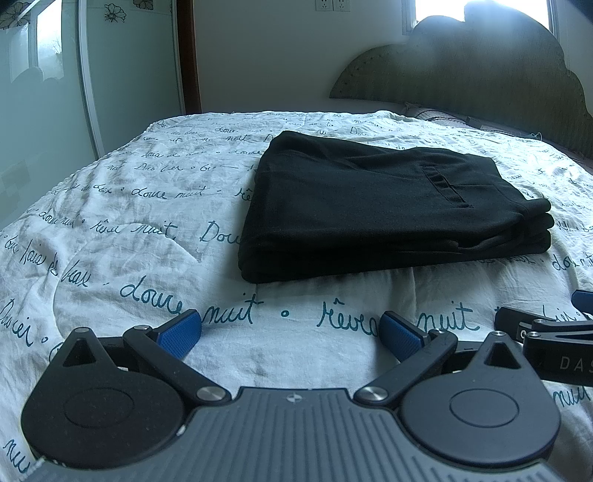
Judging by eye, the point at (194, 242) is 190 mm from the camera.
Judging by eye, the point at (238, 308) is 146 mm from the camera.
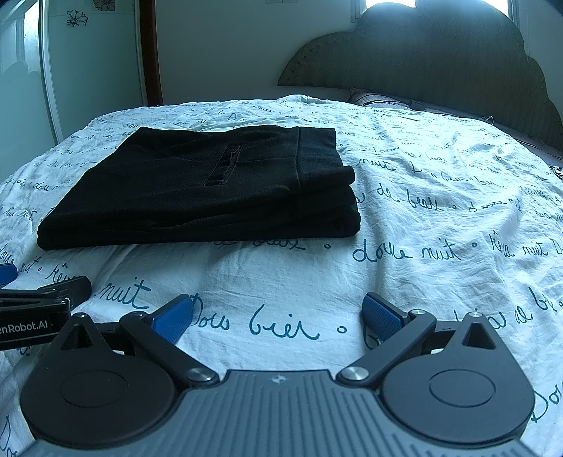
Judging by eye, the point at (440, 223) is 180 mm from the camera.
Judging by eye, the point at (453, 124) is 506 mm from the camera.
